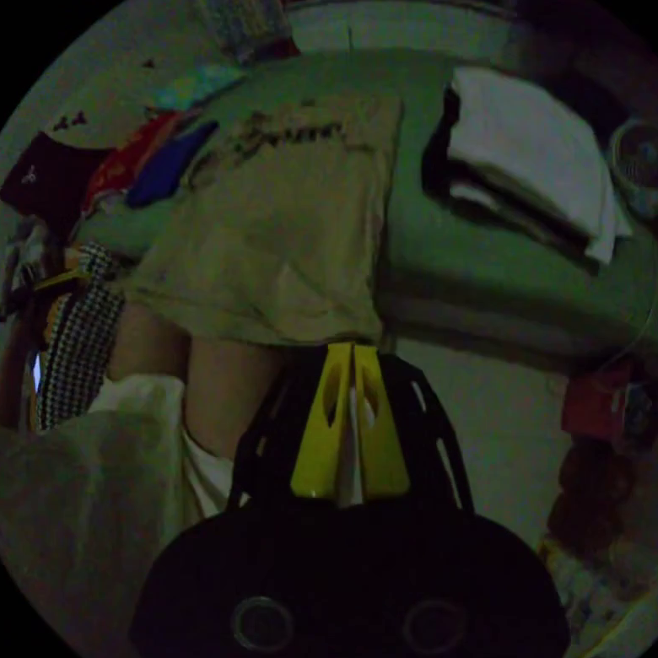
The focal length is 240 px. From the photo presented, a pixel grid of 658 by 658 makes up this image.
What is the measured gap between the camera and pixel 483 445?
677mm

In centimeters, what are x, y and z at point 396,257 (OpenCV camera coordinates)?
(11.8, -12.9, 40.4)

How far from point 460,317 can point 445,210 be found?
29.6 centimetres

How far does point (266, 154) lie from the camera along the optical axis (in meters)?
0.514

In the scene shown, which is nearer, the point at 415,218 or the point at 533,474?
the point at 415,218

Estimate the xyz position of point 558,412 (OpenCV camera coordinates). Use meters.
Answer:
(0.894, 0.301, 0.613)

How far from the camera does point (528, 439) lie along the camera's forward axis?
62.7 cm

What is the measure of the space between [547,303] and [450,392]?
0.520 metres

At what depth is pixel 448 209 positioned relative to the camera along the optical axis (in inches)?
13.88

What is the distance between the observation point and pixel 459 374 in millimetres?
765

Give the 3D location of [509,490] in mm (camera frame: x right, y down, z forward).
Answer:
(683, 603, 595)

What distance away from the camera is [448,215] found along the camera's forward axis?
1.159ft

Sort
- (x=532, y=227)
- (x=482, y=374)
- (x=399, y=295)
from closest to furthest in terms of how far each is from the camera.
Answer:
(x=532, y=227) < (x=399, y=295) < (x=482, y=374)

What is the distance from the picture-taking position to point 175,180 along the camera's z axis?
60.4 centimetres

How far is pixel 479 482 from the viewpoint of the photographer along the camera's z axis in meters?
0.641

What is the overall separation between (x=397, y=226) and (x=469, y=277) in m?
0.153

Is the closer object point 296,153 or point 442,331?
point 296,153

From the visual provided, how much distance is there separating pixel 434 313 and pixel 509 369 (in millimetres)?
457

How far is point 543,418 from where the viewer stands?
0.627 metres

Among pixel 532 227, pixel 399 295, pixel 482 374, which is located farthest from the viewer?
pixel 482 374

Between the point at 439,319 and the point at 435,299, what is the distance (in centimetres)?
21.9

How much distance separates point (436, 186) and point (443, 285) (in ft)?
0.574

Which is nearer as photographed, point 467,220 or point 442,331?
point 467,220
